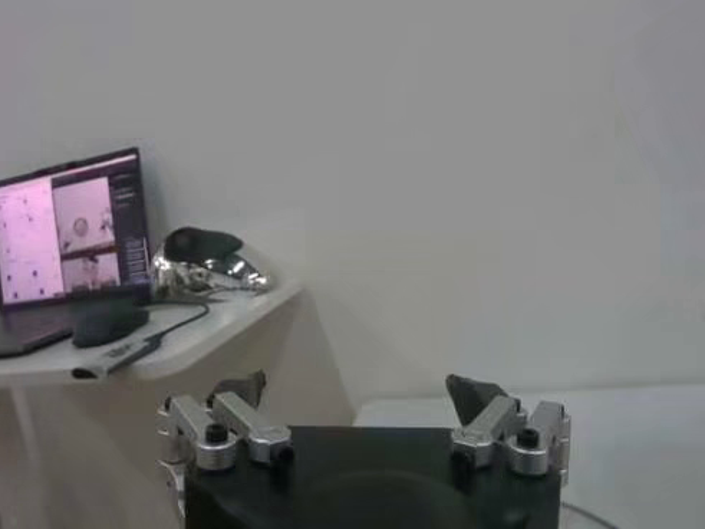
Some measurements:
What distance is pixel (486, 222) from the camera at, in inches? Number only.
26.4
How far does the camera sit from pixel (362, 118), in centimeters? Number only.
68.6
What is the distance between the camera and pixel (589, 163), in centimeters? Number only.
63.0
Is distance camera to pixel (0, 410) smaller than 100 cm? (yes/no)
Yes
